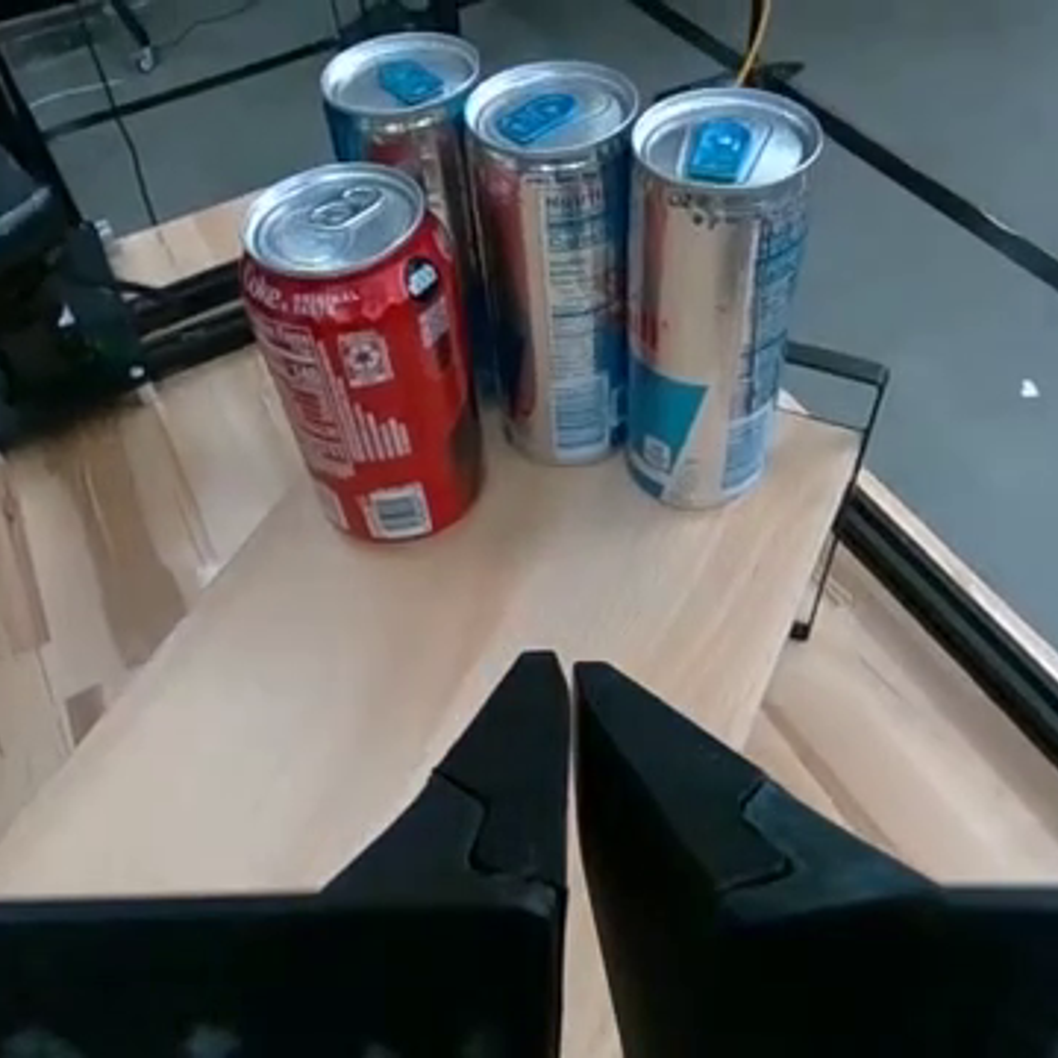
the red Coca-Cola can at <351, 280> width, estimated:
6.1 centimeters.
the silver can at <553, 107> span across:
4.3 centimeters.
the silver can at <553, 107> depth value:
28.3 centimeters.
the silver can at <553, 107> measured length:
14.0 centimeters.
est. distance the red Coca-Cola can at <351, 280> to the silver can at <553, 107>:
8.4 centimeters.
